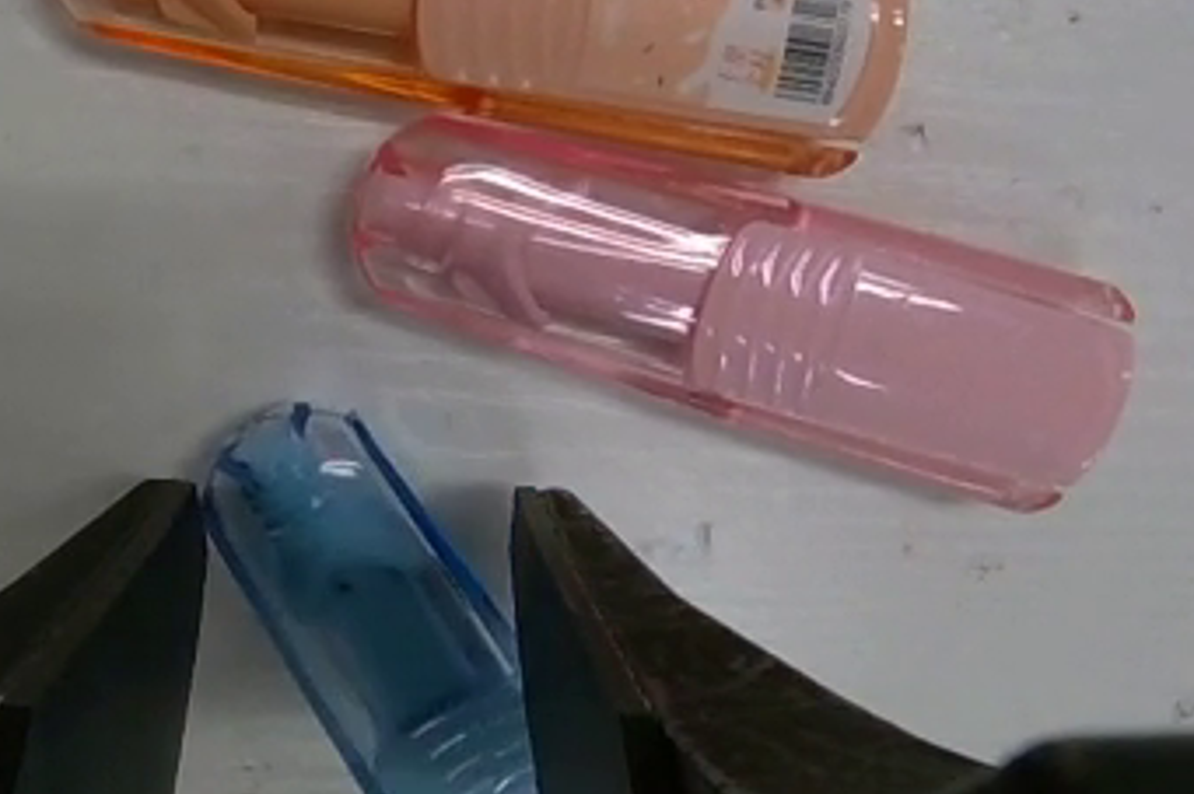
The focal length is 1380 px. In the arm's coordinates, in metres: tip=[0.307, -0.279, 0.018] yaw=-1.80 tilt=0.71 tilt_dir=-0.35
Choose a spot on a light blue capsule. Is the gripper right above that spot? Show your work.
Light blue capsule: pixel (404, 750)
Spot straight below the gripper: (351, 515)
Error right in the picture ≈ 0.005 m
Error up in the picture ≈ -0.025 m
Picture right, in the arm's axes = (cos(yaw), sin(yaw)) = (cos(-1.80), sin(-1.80)) = (-0.227, -0.974)
Picture up, in the arm's axes = (-sin(yaw), cos(yaw)) = (0.974, -0.227)
Move = error right × picture right + error up × picture up = 0.005 × (-0.227, -0.974) + (-0.025) × (0.974, -0.227) = (-0.025, 0.001) m
Goal = tip + move = (0.307, -0.279) + (-0.025, 0.001) = (0.282, -0.278) m
Length of the move = √((-0.025)² + 0.001²) = 0.025 m
Lined up (within 0.02 m)? 0.025 ≥ 0.02, so no
